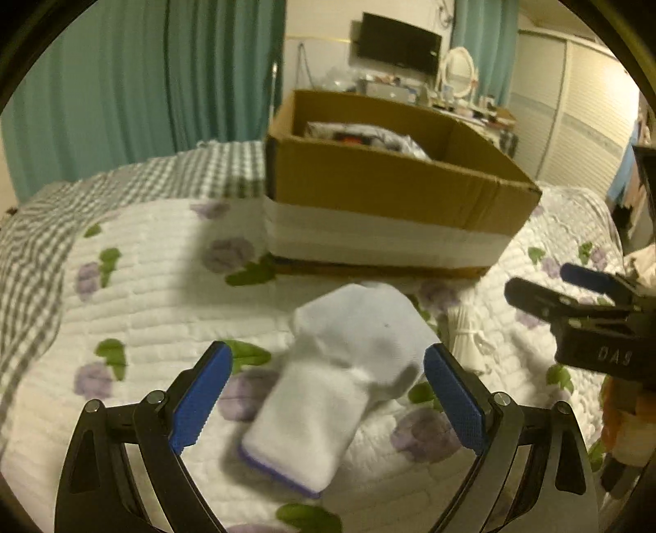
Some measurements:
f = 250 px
distance from the cardboard box at (389, 181) to the point at (294, 468) is roughly 15 centimetres
Along the optical axis, the point at (396, 358) is offset behind the point at (294, 468) by 3 centimetres.
Comparing the point at (540, 257) and the point at (396, 313), the more distant object is the point at (540, 257).
From the lens, the cardboard box at (389, 181) is about 13 centimetres away.
Checking the point at (404, 97) against the point at (528, 371), the one with less depth is the point at (528, 371).
In camera coordinates, the point at (160, 283) has a depth of 18 centimetres.
